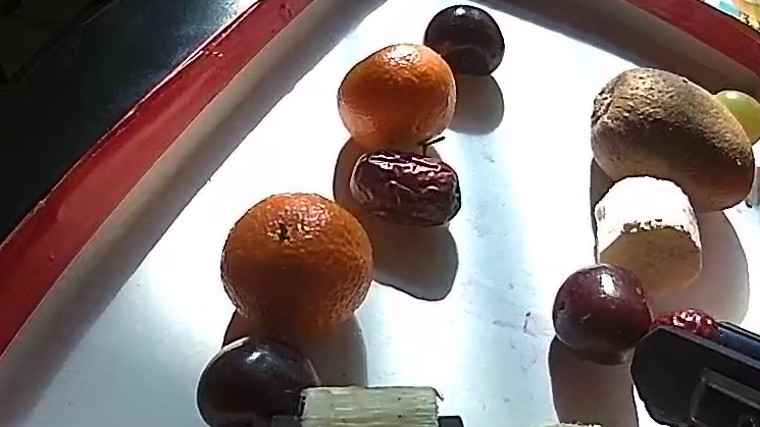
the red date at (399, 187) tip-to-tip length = 32 mm.
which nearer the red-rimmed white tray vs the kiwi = The red-rimmed white tray.
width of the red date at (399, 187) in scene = 20 mm.
